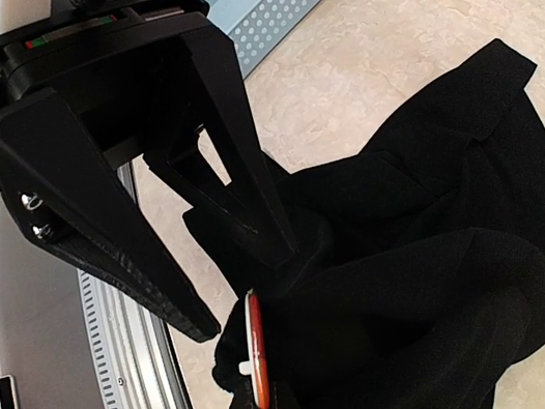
Nearer to camera: point 52,273, or point 231,129?
A) point 52,273 B) point 231,129
B) point 231,129
Nearer to camera: point 414,103, or point 292,35?
A) point 292,35 B) point 414,103
B) point 414,103
Nearer to camera: point 361,86, or point 66,91?
A) point 361,86 B) point 66,91
B) point 66,91
Given 0.96 meters, is point 106,316 nearer the camera than that?
A) Yes B) No
A) Yes
Measure how far point 231,129 and point 414,103 are from each other.
A) 0.291 meters B) 0.422 meters
A) 0.291 meters
Roughly how far is point 52,273 from point 361,86 in the actual scene?
A) 1.701 meters B) 1.168 meters C) 0.551 meters D) 0.802 meters
C) 0.551 meters
